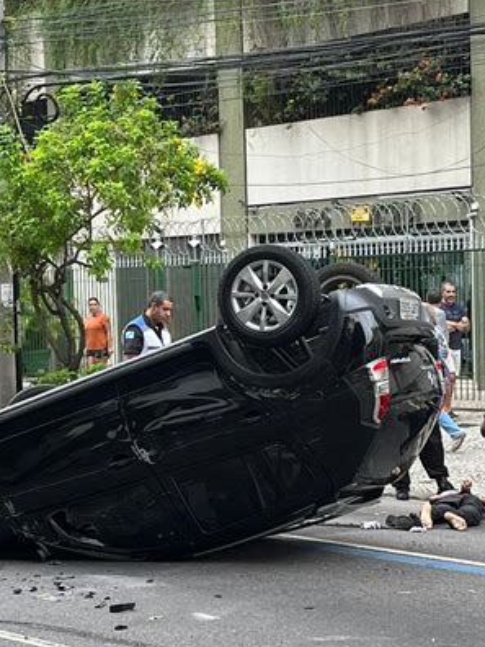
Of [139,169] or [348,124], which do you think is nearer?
[139,169]

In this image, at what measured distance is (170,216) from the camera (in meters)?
29.5

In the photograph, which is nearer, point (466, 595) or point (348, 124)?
point (466, 595)

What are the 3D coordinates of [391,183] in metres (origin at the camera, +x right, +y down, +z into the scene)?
(2.64, -2.48, 26.09)

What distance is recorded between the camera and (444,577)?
9.48 metres

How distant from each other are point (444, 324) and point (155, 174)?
3.62m

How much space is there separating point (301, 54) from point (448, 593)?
17.4m

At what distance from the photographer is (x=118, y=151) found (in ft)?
51.5

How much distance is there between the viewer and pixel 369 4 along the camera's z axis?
1020 inches

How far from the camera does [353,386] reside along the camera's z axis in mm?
9106

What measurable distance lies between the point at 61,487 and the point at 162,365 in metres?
1.12

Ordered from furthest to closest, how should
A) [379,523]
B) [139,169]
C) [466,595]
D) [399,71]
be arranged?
[399,71], [139,169], [379,523], [466,595]

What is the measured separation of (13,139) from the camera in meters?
16.8

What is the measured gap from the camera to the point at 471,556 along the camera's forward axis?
10.4 meters

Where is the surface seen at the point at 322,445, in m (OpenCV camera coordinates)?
(0.50, 0.76, 9.19)

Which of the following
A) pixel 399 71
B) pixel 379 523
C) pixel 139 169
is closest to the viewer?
pixel 379 523

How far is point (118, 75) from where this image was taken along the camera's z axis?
96.2 feet

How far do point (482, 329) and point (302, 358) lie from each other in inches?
526

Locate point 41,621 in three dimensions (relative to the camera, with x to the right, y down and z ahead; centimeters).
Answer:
(-113, 168, 826)

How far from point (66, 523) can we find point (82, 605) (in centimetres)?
128

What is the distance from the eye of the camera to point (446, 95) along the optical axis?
82.9 feet

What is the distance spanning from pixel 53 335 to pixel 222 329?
31.8 feet

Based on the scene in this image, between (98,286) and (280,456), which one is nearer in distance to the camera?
(280,456)
